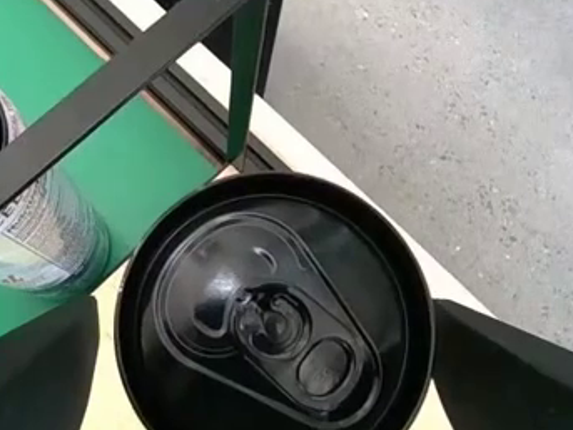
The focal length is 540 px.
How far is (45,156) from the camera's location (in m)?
0.12

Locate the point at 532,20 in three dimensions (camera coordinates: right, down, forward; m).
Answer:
(0.574, -0.459, 1.385)

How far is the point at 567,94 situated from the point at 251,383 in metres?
1.43

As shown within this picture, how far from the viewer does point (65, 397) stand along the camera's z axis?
8.4 centimetres

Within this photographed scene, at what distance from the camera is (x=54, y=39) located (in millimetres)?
310

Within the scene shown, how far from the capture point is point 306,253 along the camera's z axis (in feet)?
0.32

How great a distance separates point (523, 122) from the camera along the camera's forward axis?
1307 millimetres

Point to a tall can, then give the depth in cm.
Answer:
[276, 335], 9.5 cm

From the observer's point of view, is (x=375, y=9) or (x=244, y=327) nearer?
(x=244, y=327)

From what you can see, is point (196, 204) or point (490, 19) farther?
point (490, 19)

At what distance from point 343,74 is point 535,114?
441mm

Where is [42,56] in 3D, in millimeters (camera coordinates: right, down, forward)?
(-144, -94, 306)

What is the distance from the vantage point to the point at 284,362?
0.306 ft

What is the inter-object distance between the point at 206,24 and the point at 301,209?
57 mm

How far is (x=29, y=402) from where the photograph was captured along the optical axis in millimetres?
70

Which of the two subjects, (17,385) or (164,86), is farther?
(164,86)

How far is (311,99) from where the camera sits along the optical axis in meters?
1.27

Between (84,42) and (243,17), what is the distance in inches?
7.52
